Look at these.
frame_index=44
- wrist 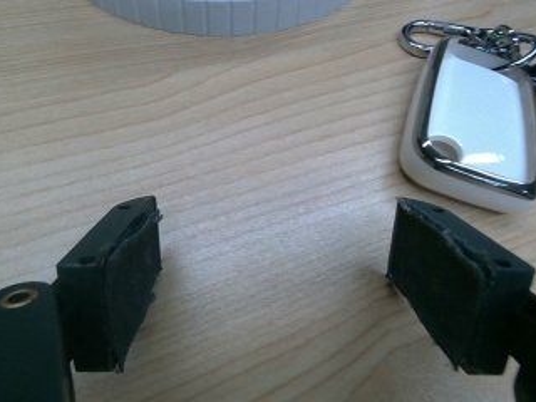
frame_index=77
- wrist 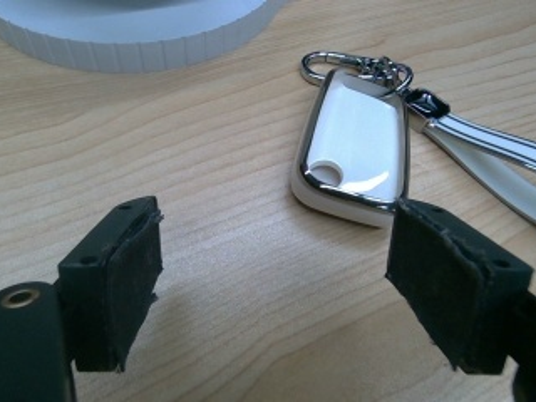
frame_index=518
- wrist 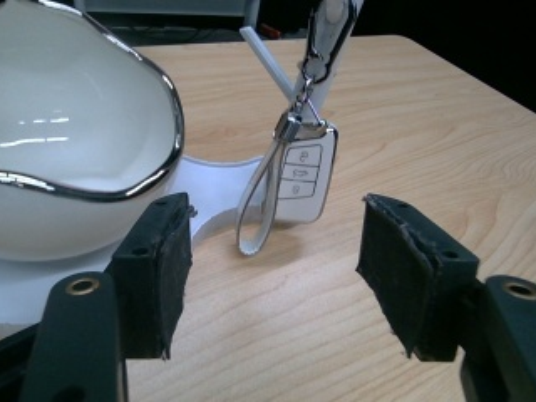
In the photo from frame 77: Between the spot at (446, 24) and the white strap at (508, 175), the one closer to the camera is the white strap at (508, 175).
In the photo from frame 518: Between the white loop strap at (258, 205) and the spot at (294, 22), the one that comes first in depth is the white loop strap at (258, 205).
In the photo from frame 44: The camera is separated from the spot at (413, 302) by 86 mm.
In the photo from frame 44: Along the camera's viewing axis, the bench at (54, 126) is 126 mm out.
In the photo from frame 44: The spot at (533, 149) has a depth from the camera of 123 mm.
